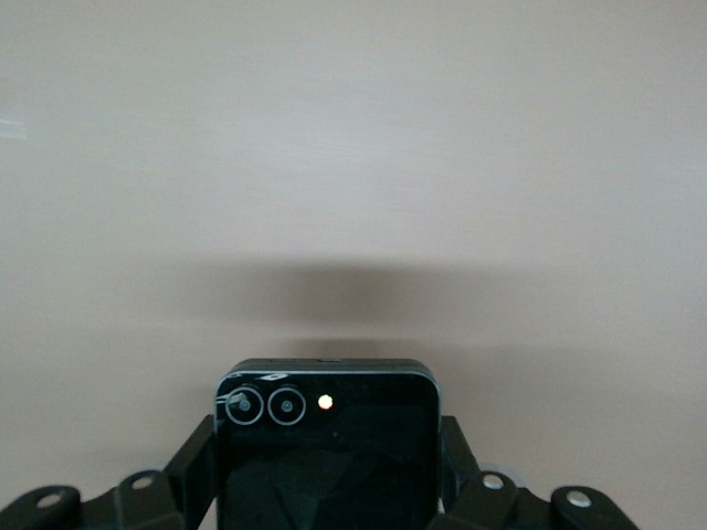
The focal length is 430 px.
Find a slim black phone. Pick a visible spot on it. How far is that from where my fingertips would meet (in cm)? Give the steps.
Where the fingertips would meet: at (330, 431), depth ~ 16.4 cm
Slim black phone: at (327, 442), depth ~ 13.6 cm
Forward = object depth - fingertip depth = 13.6 - 16.4 = -2.8 cm
Right of the fingertips ~ 0.1 cm
Down from the fingertips ~ -0.7 cm
Total distance = sqrt(forward**2 + right**2 + down**2) = sqrt((-2.8)**2 + 0.1**2 + (-0.7)**2) = 2.9 cm
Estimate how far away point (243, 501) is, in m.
0.136
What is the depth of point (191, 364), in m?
0.223
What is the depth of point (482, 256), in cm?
22.0
